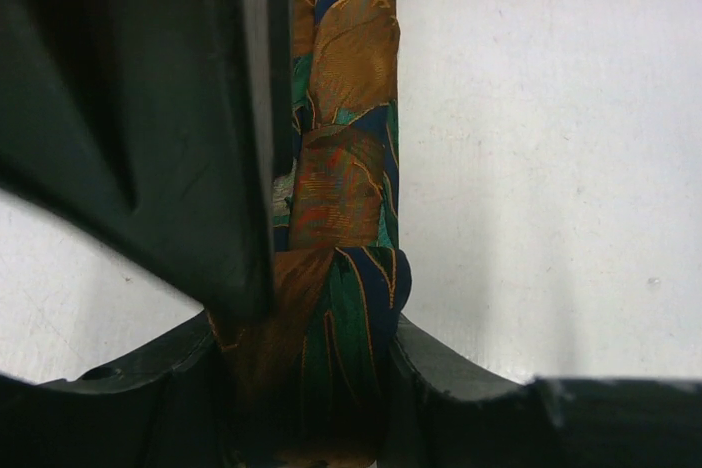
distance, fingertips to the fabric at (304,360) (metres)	0.049
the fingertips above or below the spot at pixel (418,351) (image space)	above
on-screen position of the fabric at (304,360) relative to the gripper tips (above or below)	below
